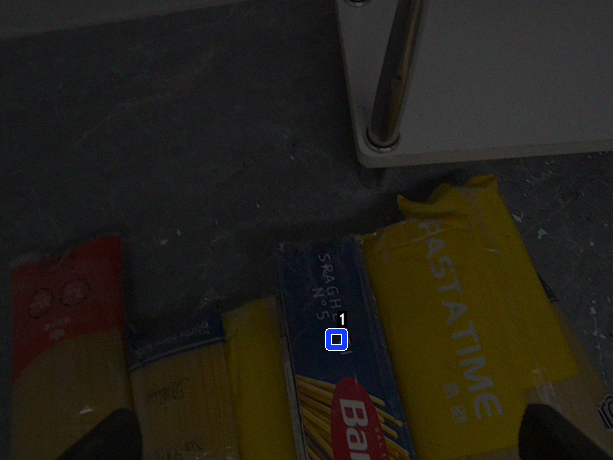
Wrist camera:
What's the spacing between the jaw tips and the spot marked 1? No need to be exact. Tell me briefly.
The spot marked 1 sits 17 centimeters from the gripper's fingertips.
